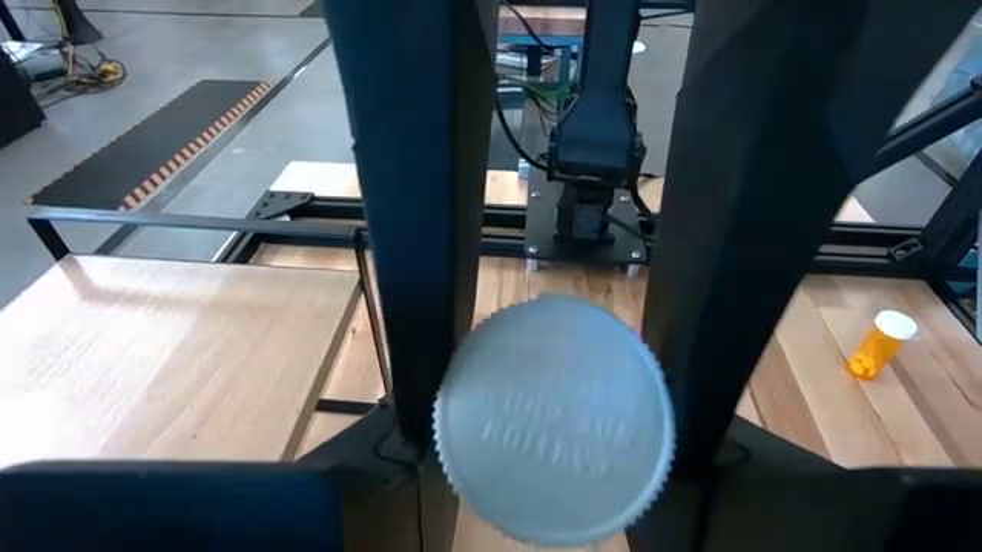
Q: From the camera's view, to sweep the orange bottle near x=878, y=345 away from the gripper, do you sweep to the left?
A: no
Q: Suppose someone at the camera is told the cap near x=553, y=422 is rightward of the orange bottle near x=878, y=345. Were they told the truth?
A: no
Q: Consider two claims. First: the orange bottle near x=878, y=345 is farther from the lens than the cap near x=553, y=422. Second: the cap near x=553, y=422 is farther from the lens than the orange bottle near x=878, y=345. Which one is wrong, the first claim or the second claim?
A: the second claim
